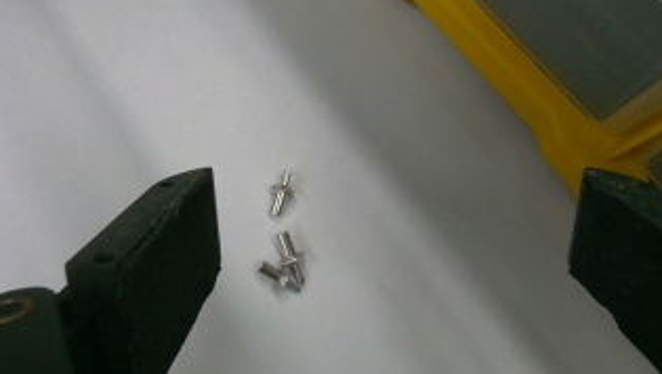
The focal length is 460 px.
Going straight from the surface at (345, 93) to the surface at (515, 93) covers 6.6 centimeters.
The z-distance from the camera to the surface at (345, 93) is 18.3 centimeters.
The surface at (326, 312) sits 15.9 centimeters from the camera.
